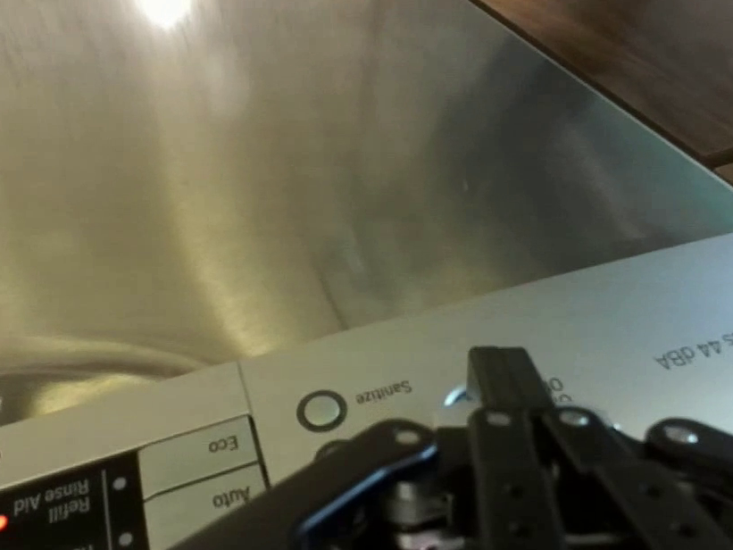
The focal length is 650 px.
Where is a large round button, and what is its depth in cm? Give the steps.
Position in the image: (322, 410)
Edges: (297, 411), (345, 411)
Span in pixels = 345 - 297 = 48 px
True span ≈ 1.3 cm
Depth = focal length · true span / span in pixels = 650 · 1.3 / 48 = 17.6 cm
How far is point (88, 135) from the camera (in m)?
0.340
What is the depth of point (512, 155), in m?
0.291
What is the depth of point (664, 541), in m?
0.087
